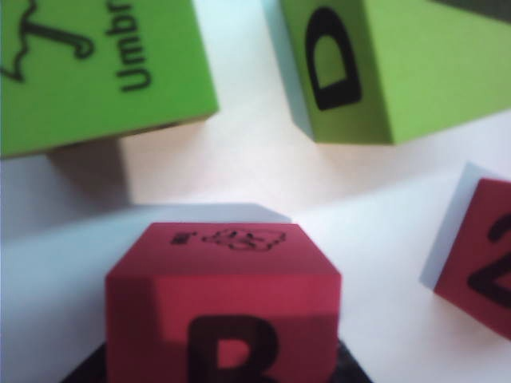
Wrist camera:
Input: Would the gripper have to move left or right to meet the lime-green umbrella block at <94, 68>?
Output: left
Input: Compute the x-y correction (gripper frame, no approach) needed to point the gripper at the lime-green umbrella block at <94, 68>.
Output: left by 2.2 centimeters, then up by 6.7 centimeters
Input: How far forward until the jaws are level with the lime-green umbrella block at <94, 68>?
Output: 0.6 centimeters
